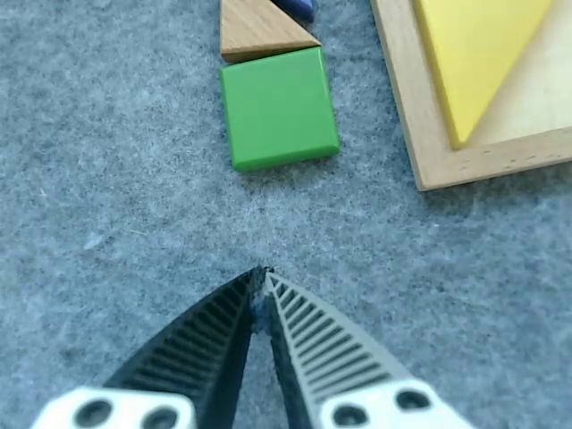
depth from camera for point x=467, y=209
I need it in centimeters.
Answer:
12.7
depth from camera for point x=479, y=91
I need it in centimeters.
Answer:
11.9
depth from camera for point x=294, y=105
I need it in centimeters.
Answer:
12.8
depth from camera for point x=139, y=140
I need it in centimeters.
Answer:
14.4
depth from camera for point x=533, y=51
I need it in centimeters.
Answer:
12.6
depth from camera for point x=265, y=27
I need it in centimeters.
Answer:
13.2
